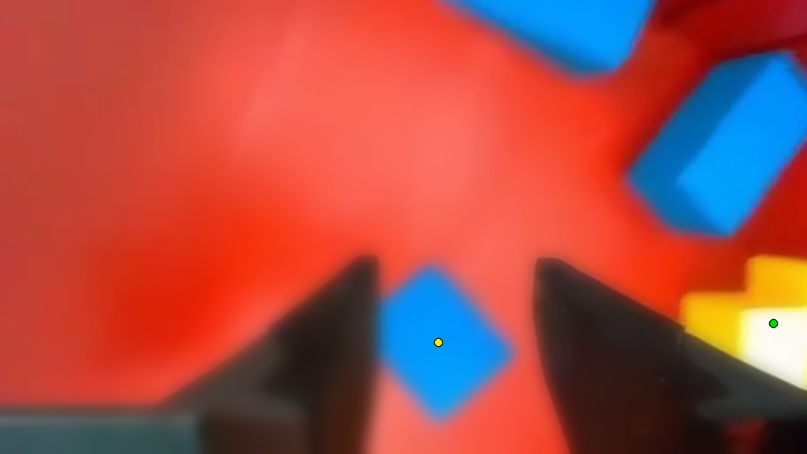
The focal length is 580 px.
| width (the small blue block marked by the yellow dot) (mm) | 39 |
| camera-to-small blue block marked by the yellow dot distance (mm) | 176 |
